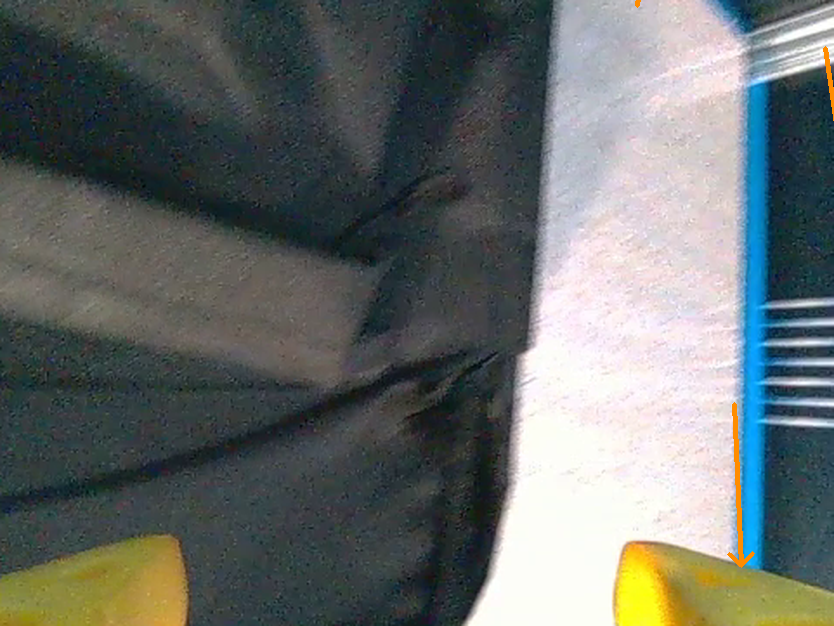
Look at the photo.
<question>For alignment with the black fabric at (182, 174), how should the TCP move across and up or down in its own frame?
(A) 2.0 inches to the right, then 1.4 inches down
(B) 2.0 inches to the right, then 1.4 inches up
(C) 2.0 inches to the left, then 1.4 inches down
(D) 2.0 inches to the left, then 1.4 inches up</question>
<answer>D</answer>
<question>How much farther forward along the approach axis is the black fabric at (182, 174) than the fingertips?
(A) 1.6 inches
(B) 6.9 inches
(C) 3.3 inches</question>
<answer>C</answer>
